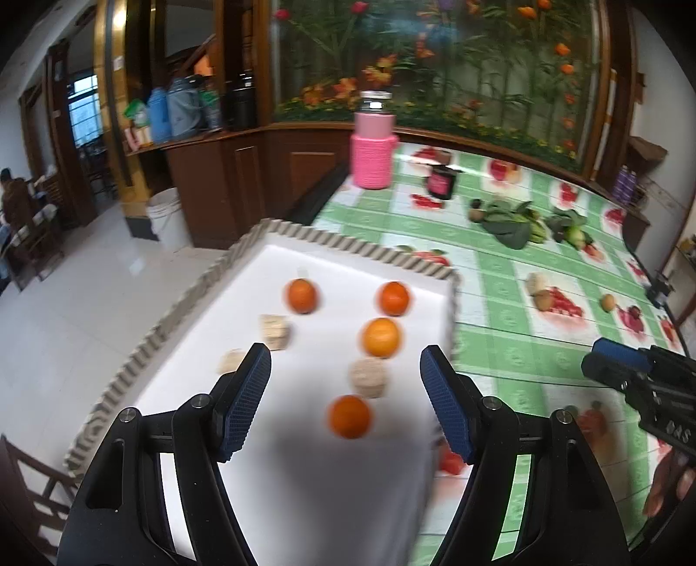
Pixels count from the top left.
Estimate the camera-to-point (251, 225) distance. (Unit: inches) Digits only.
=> 59
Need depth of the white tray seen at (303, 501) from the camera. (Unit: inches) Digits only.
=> 5
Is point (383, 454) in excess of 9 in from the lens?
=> no
